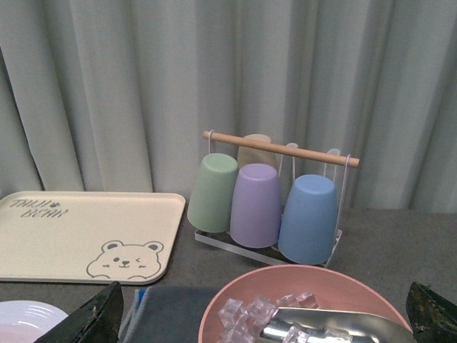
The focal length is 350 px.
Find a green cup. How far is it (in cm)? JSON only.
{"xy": [208, 213], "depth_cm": 52.7}
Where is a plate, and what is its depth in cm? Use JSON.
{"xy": [1, 328], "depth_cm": 42.2}
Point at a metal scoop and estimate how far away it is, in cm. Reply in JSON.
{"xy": [380, 337], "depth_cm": 31.1}
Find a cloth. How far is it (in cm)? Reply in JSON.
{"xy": [157, 335], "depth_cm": 42.3}
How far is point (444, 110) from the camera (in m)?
0.644
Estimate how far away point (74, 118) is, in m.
0.669
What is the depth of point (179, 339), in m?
0.418
